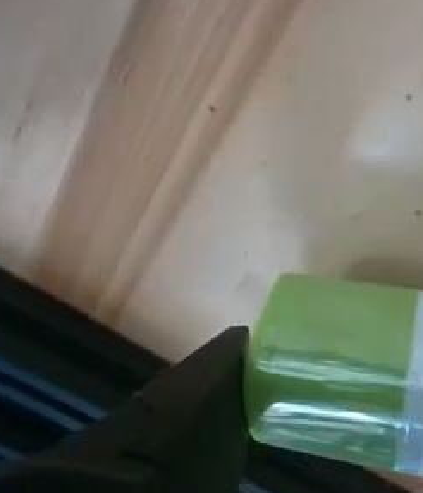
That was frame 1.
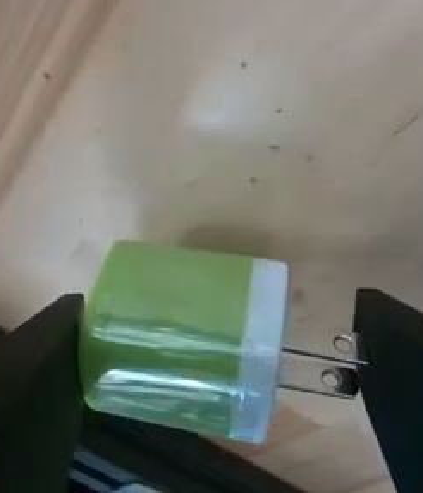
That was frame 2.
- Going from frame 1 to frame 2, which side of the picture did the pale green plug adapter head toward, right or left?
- left
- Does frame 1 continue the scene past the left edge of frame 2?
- yes
